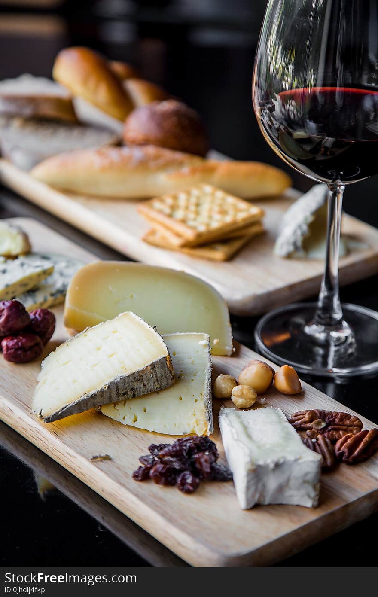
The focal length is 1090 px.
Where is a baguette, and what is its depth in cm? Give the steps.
Location: (154, 174)
Edge pixels: (33, 170), (289, 179)
Apparent size = sqrt((289 - 33)^2 + (179 - 170)^2) = 256 px
Real size ≈ 20.0 cm
Distance = focal length * real size / apparent size = 1090 * 20.0 / 256 = 85.2 cm
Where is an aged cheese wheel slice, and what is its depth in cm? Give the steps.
Location: (148, 300)
Edge pixels: (69, 284), (228, 316)
Apparent size = sqrt((228 - 69)^2 + (316 - 284)^2) = 162 px
Real size ≈ 9.8 cm
Distance = focal length * real size / apparent size = 1090 * 9.8 / 162 = 65.9 cm
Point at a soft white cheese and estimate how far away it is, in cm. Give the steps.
Location: (268, 458)
Edge pixels: (224, 408), (311, 506)
Apparent size = sqrt((311 - 224)^2 + (506 - 408)^2) = 131 px
Real size ≈ 6.4 cm
Distance = focal length * real size / apparent size = 1090 * 6.4 / 131 = 53.3 cm
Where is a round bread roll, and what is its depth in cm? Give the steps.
Location: (166, 128)
Edge pixels: (126, 120), (206, 134)
Apparent size = sqrt((206 - 126)^2 + (134 - 120)^2) = 81 px
Real size ≈ 6.7 cm
Distance = focal length * real size / apparent size = 1090 * 6.7 / 81 = 90.2 cm
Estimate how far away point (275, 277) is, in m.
0.737
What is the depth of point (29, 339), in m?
0.635
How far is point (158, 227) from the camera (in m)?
0.782
